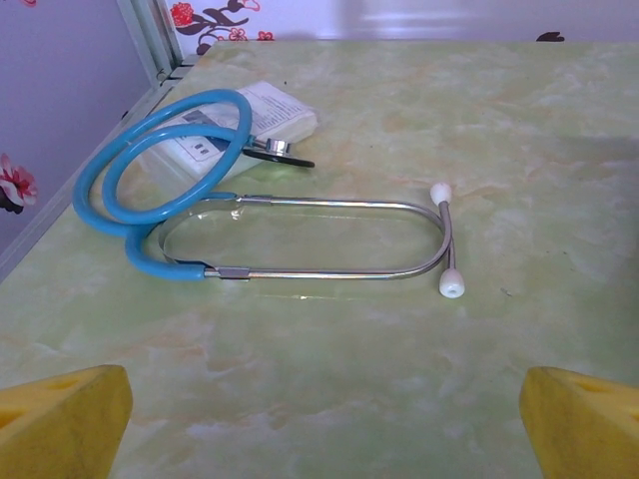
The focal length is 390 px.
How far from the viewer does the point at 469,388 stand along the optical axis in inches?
6.33

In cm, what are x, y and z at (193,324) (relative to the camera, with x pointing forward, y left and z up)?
(19.2, 6.2, -4.2)

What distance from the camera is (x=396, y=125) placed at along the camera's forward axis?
11.53 inches

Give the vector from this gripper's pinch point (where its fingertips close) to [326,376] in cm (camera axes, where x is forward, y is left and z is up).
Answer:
(7.4, -0.2, -3.0)

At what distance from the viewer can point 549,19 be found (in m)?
0.36

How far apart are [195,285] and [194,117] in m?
0.13

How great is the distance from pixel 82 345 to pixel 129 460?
0.06m

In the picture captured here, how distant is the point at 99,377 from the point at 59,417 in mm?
12

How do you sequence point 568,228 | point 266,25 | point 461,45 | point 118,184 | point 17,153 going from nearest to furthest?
point 568,228 → point 118,184 → point 17,153 → point 461,45 → point 266,25

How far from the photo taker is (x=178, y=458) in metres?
0.15

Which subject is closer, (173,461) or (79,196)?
(173,461)

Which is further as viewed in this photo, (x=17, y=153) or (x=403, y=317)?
(x=17, y=153)

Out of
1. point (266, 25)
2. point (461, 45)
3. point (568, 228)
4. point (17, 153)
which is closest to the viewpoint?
point (568, 228)

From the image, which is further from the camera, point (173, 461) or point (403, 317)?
point (403, 317)

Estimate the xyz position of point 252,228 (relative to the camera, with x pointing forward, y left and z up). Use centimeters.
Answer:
(23.3, 4.0, 0.7)

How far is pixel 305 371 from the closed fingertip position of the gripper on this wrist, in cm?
8.1

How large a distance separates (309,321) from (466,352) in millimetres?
72

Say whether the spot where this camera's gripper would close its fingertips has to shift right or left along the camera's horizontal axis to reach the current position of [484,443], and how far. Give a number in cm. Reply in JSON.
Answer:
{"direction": "right", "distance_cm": 6.1}

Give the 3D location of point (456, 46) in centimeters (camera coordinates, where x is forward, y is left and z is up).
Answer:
(37.3, -13.1, 18.5)

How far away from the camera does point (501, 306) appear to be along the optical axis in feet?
0.60

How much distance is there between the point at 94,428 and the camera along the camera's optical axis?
0.08m

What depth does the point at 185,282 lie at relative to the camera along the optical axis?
20.9 cm

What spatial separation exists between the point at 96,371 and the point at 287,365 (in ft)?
0.33

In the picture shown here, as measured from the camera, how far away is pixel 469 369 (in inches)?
6.52

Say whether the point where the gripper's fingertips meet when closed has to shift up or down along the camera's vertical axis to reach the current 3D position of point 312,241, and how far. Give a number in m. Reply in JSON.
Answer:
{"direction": "up", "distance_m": 0.028}

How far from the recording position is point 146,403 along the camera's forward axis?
16.7cm

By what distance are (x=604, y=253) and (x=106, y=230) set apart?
276mm
